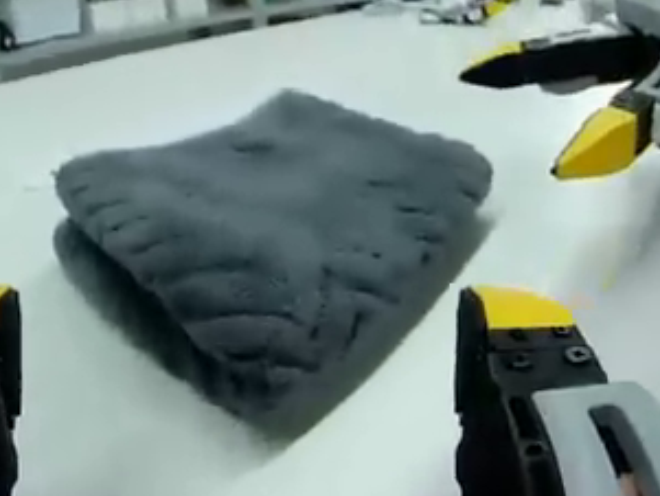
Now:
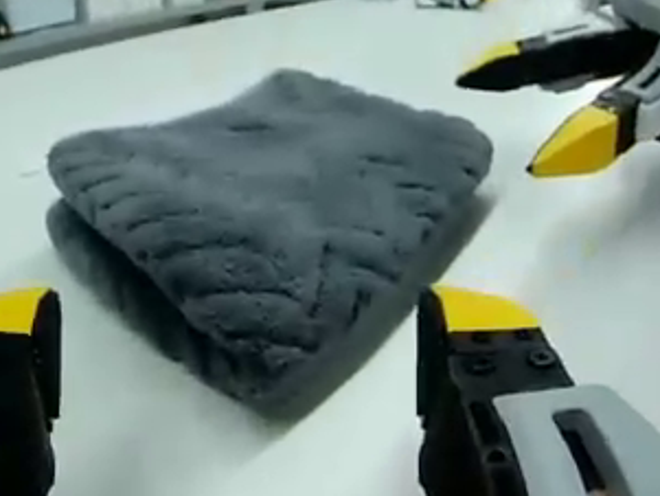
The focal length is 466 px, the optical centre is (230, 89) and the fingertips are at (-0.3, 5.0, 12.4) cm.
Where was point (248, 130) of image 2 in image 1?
[253, 152]
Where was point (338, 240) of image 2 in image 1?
[339, 263]
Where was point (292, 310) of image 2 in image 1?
[294, 332]
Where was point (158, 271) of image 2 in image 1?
[165, 293]
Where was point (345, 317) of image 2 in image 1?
[344, 338]
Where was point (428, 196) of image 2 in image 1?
[427, 220]
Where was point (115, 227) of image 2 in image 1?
[123, 249]
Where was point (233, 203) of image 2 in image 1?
[238, 225]
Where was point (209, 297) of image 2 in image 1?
[213, 320]
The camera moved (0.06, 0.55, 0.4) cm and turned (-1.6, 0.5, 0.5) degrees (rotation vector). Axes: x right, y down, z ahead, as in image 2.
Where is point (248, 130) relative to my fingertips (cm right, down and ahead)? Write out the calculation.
In image 1: (253, 152)
Lens distortion: small
Without the rotation = (253, 152) rotated by (1.6, -0.5, -0.5) degrees = (249, 139)
Parallax in y = 139 - 130 = 9 px, too small to triangulate
Depth by eye ≈ 26.5 cm
Right of the camera = (x - centre x) · depth / focal length = (248 - 230) · 26.5 / 466 = 1.0 cm
Down from the camera = (y - centre y) · depth / focal length = (130 - 89) · 26.5 / 466 = 2.3 cm
Offset = (right, down, depth) - fingertips = (1.0, 2.3, 26.5) - (-0.3, 5.0, 12.4) = (1.3, -2.7, 14.1) cm
If I closed now, would that point be between the fingertips? no
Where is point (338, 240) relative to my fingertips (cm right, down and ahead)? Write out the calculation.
In image 1: (339, 263)
Lens distortion: too large to triangulate
Depth by eye ≈ 16.7 cm
Right of the camera ≈ 4.1 cm
Down from the camera ≈ 5.7 cm
Offset = (right, down, depth) - fingertips = (4.1, 5.7, 16.7) - (-0.3, 5.0, 12.4) = (4.4, 0.7, 4.3) cm
If I closed now, would that point be between the fingertips? no
